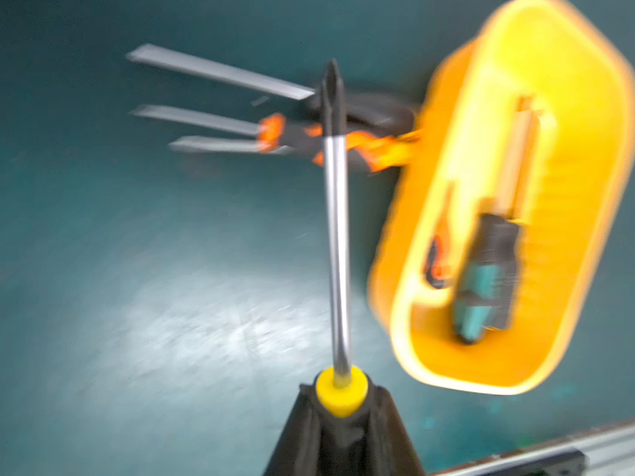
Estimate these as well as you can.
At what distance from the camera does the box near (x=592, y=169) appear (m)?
0.230
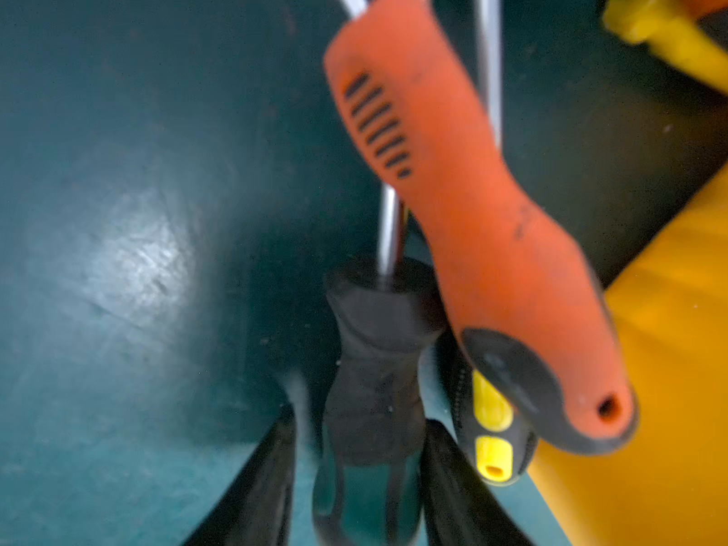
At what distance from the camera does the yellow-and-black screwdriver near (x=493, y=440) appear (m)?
0.086
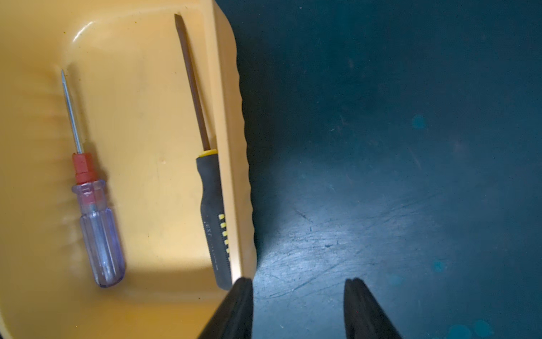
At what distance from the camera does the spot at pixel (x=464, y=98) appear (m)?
0.166
